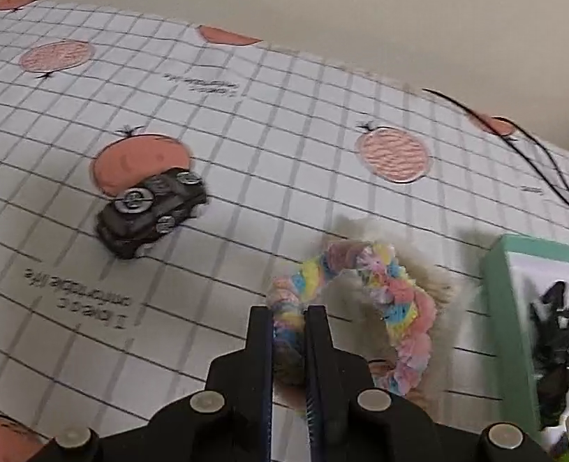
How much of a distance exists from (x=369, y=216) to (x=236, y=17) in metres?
0.275

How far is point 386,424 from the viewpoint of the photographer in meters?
0.069

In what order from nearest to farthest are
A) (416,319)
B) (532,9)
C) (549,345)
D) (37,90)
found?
(416,319) < (549,345) < (37,90) < (532,9)

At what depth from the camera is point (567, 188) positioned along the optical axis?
0.353 meters

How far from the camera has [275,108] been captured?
1.104 ft

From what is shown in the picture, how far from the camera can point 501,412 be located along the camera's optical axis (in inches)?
8.23

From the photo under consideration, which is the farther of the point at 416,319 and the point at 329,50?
the point at 329,50

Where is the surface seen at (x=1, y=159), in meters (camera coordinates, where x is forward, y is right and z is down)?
(0.249, -0.196, -0.047)

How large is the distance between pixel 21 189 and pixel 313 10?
323 millimetres

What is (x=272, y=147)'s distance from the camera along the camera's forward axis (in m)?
0.305

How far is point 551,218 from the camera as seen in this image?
32.7 centimetres

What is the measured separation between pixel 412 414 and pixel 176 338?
0.156 metres

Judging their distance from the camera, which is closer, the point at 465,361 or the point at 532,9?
the point at 465,361

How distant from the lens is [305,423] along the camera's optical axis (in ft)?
0.628

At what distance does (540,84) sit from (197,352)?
44.0 cm

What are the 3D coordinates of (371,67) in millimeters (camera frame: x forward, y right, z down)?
(432, 93, -175)

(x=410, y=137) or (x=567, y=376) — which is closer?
(x=567, y=376)

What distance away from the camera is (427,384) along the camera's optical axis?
21.5cm

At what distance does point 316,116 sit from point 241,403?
0.962 ft

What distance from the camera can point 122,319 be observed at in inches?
8.06

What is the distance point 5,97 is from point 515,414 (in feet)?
1.385

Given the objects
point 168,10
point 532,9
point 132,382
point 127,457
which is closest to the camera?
point 127,457

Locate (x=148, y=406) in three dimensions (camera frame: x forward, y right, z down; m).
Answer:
(0.181, -0.063, 0.082)
